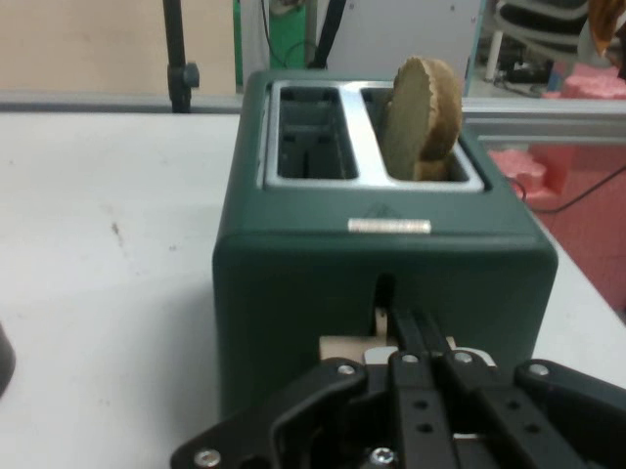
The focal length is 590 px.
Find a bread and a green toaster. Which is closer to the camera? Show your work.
Bread: pixel (423, 114), depth ≈ 27.9 cm
Green toaster: pixel (320, 230), depth ≈ 21.6 cm
Compare the depths: 21.6 < 27.9
Closer: green toaster
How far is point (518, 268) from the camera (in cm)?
21.6
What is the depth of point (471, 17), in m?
1.095
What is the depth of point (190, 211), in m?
0.545
